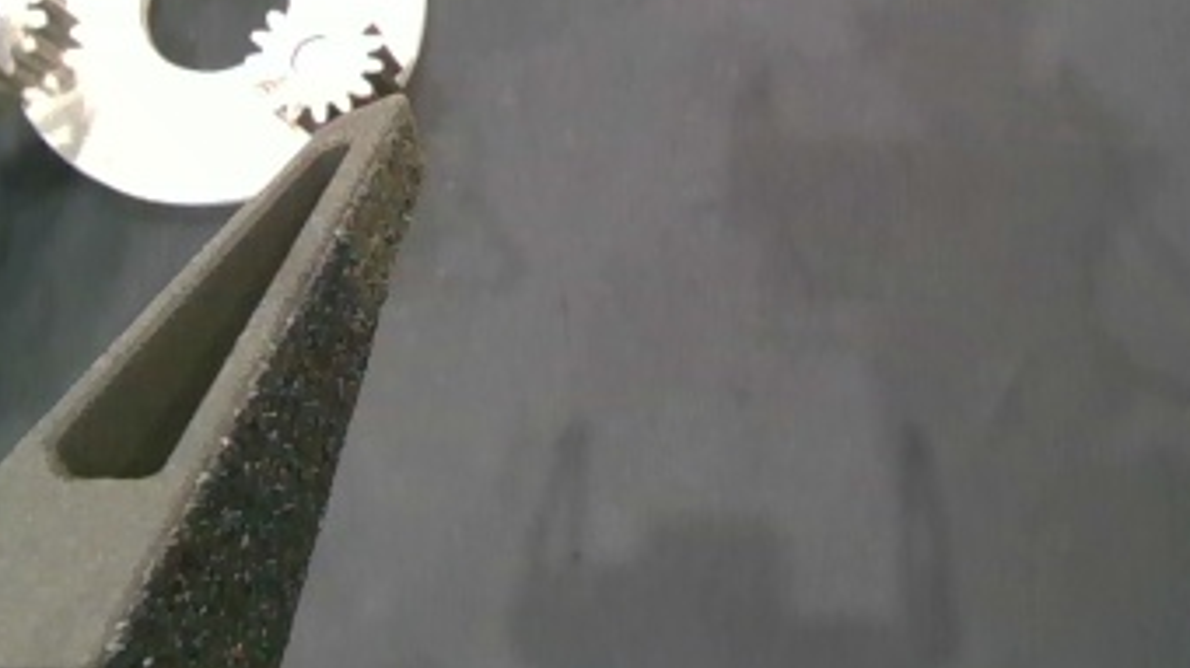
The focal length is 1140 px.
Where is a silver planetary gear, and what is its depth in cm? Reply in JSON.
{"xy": [323, 75], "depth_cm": 37.2}
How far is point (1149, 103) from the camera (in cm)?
39.0
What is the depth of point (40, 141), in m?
0.372
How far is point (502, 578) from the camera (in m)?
0.344
